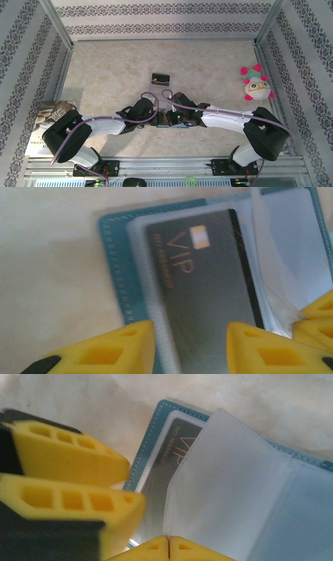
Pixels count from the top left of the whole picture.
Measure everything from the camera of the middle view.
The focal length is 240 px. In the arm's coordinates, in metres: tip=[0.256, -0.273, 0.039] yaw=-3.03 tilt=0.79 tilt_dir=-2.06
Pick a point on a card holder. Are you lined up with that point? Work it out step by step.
Card holder: at (114, 256)
Going straight down, the gripper lands at: (170, 326)
Gap right in the picture ≈ -0.027 m
Gap up in the picture ≈ 0.031 m
Picture right, in the arm's axes = (cos(yaw), sin(yaw)) = (cos(-3.03), sin(-3.03)) = (-0.994, -0.111)
Picture up, in the arm's axes = (-sin(yaw), cos(yaw)) = (0.111, -0.994)
Move = gap right × picture right + gap up × picture up = -0.027 × (-0.994, -0.111) + 0.031 × (0.111, -0.994) = (0.030, -0.028) m
Goal = tip + move = (0.256, -0.273) + (0.030, -0.028) = (0.286, -0.301) m
Length of the move = √(0.030² + (-0.028)²) = 0.041 m
Lined up (within 0.02 m)? 0.041 ≥ 0.02, so no
